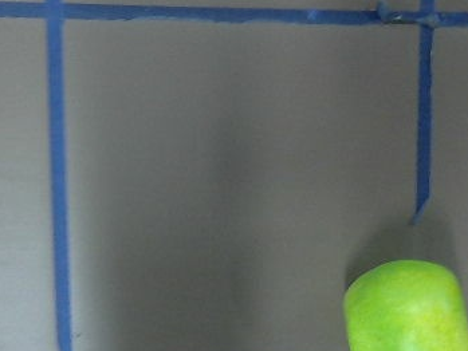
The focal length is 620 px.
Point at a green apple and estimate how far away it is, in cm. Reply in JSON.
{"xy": [406, 316], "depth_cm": 36.6}
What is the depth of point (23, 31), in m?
0.39
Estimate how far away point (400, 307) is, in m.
0.37
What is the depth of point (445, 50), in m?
0.42
